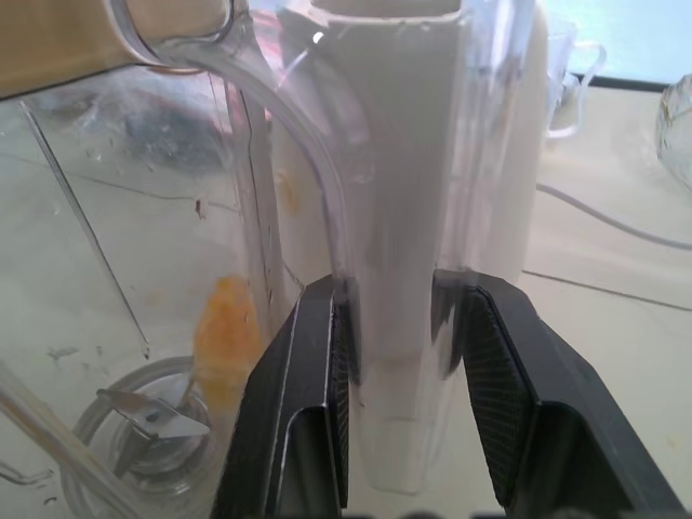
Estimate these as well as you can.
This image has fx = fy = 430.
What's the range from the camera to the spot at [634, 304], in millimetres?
It's 255 mm away.

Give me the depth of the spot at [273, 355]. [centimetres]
I'd estimate 6.7 cm.

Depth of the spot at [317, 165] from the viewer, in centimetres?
It's 7.2 cm away.

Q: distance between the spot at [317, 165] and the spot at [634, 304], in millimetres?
About 260 mm.

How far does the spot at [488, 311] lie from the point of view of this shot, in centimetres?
Estimated at 7.3 cm.

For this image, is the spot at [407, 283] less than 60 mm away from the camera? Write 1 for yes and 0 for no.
0

